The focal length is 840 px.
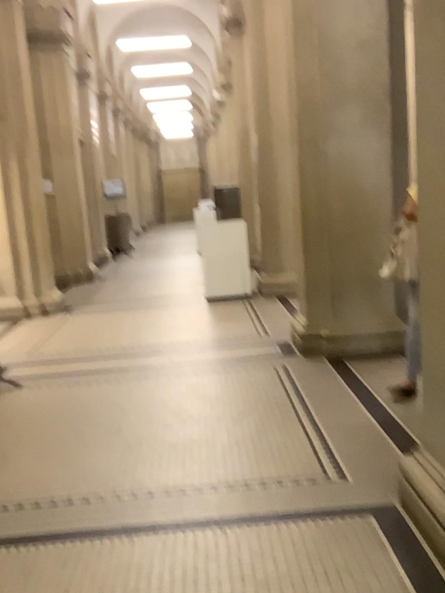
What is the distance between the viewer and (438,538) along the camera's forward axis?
3.21 meters

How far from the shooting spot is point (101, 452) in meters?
4.74

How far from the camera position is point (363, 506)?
3695mm

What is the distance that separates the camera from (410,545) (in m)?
3.28

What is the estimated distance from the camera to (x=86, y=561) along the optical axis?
333 cm

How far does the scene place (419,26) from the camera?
10.6 ft

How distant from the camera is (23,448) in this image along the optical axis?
4894 mm

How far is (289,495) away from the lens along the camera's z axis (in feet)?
12.8
